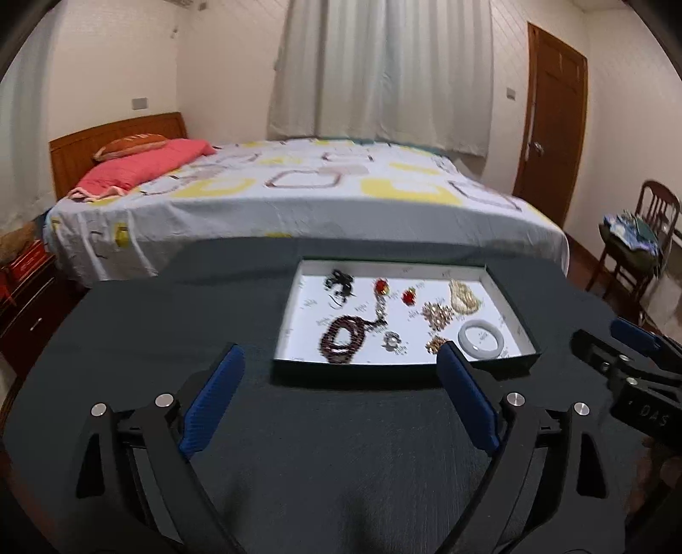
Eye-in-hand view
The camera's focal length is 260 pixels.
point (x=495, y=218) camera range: 0.56 m
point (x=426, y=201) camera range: 0.57 m
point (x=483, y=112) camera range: 1.48 m
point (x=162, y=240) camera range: 0.61 m
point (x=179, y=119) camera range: 1.59 m
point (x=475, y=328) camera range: 0.34 m
